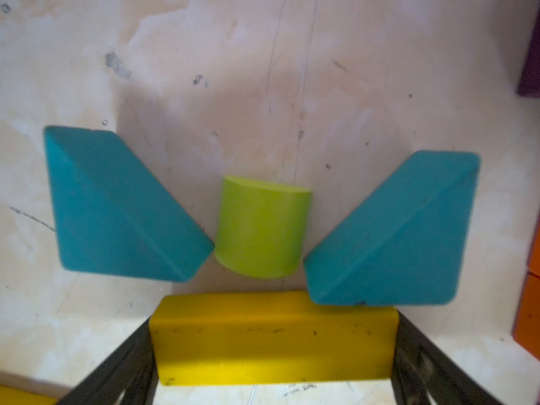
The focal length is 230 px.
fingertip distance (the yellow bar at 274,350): 13 mm
